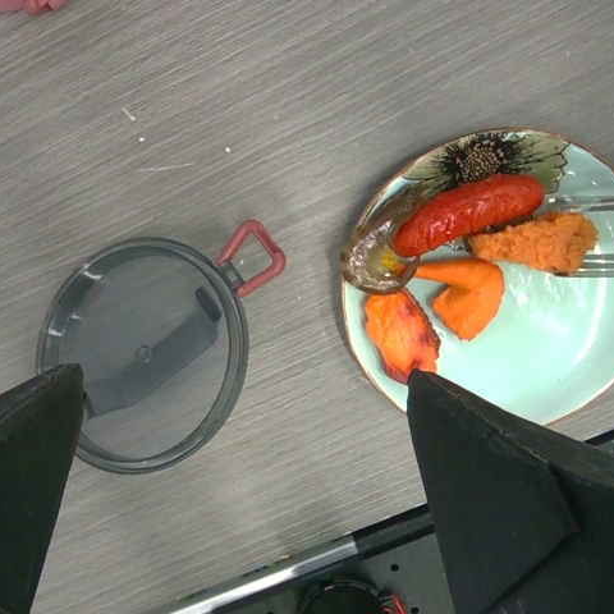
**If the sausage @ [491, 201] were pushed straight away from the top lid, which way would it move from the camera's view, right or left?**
right

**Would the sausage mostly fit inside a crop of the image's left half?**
no

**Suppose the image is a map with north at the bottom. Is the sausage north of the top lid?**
no

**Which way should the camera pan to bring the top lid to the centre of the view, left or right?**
left

